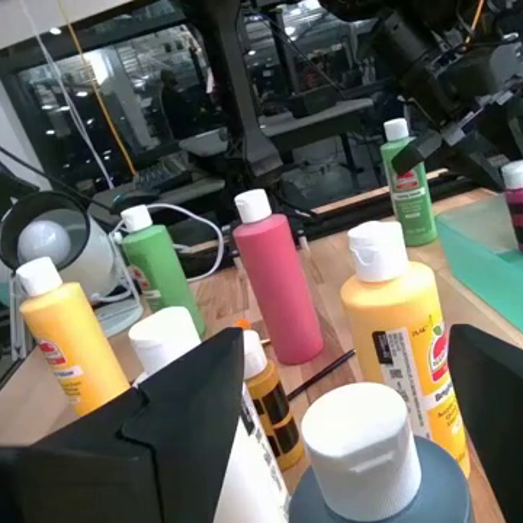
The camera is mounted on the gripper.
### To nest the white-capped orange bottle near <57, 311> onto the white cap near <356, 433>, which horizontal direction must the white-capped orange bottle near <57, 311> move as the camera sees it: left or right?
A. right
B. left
A

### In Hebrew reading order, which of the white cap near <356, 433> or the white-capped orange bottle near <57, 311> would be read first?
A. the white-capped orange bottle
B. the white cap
B

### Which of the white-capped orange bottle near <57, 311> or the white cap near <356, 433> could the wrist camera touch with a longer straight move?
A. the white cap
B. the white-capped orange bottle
B

